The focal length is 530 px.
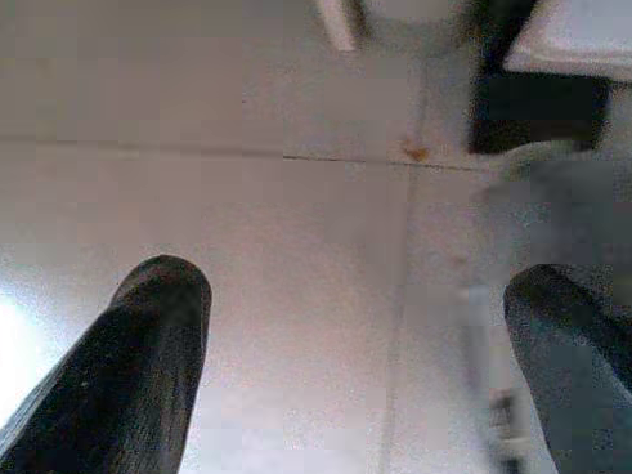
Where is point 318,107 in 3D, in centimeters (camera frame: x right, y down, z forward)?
(0.2, -13.1, 53.4)

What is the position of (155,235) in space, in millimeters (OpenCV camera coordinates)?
(-176, -2, 573)

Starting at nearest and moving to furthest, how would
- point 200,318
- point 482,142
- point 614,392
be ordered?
point 614,392 → point 200,318 → point 482,142

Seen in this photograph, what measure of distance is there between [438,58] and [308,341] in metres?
0.311

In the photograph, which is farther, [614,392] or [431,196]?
[431,196]

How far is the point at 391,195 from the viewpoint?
0.514 m

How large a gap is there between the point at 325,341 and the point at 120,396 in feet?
1.583

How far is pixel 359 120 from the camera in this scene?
0.525 meters

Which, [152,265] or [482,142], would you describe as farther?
[482,142]

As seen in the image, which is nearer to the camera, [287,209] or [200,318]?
[200,318]

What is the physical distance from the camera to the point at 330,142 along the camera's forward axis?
0.531 m

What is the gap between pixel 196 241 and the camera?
0.564 meters

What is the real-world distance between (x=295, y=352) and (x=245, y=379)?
0.062m

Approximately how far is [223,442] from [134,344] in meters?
0.527

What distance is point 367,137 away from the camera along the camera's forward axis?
1.715ft

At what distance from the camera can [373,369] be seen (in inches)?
20.44

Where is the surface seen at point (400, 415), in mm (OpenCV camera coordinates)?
(85, 178, 511)

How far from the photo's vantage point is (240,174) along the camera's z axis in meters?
0.551

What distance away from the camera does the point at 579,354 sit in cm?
7.2

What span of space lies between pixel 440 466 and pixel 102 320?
1.654ft

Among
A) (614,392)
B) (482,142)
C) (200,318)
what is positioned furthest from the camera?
(482,142)

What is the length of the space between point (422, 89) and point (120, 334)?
48.7 centimetres

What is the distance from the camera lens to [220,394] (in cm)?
55.2
